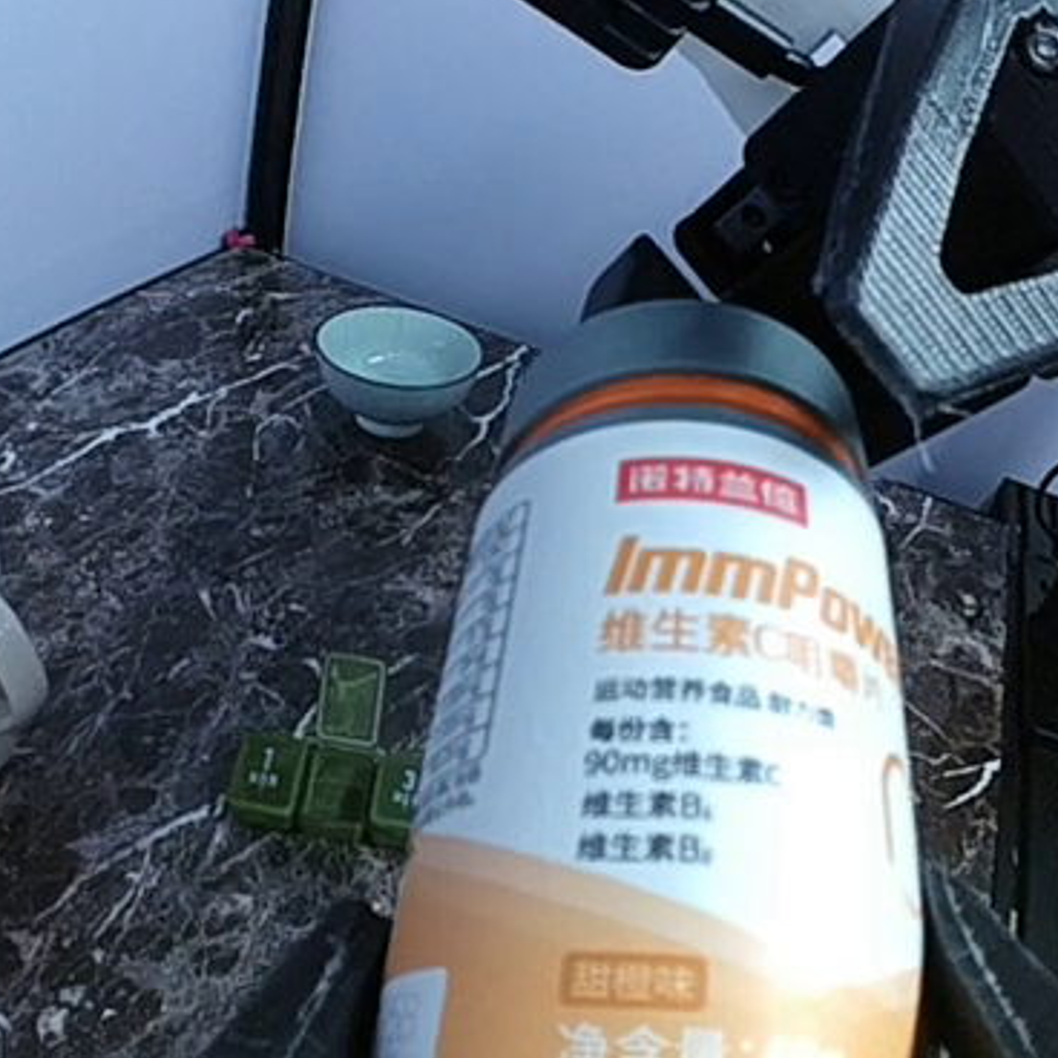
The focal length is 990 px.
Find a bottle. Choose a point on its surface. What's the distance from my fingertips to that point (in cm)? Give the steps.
Where the fingertips would meet: pixel (652, 941), depth ~ 9.2 cm
Bottle: pixel (662, 886), depth ~ 6.9 cm
Ahead = object depth - fingertip depth = 6.9 - 9.2 = -2.3 cm
Right of the fingertips ~ 0.0 cm
Down from the fingertips ~ -1.9 cm
Straight-line distance = sqrt(ahead**2 + right**2 + down**2) = sqrt((-2.3)**2 + 0.0**2 + (-1.9)**2) = 3.0 cm
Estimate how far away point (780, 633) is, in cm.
8.8
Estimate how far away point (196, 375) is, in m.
0.654
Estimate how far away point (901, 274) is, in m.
0.101
